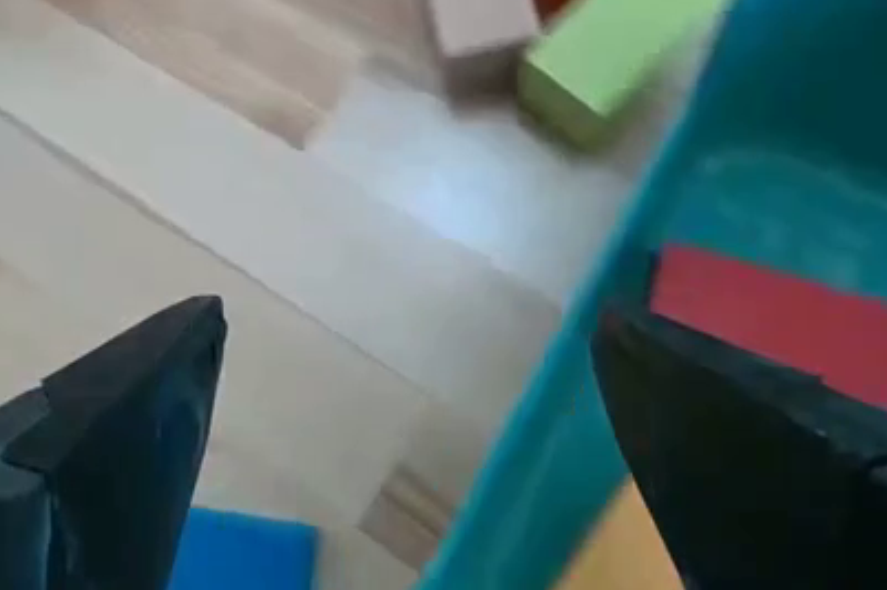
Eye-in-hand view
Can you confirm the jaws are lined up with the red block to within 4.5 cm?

No.

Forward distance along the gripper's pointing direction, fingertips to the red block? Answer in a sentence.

To be level with the red block, the gripper must still advance 6.6 cm.

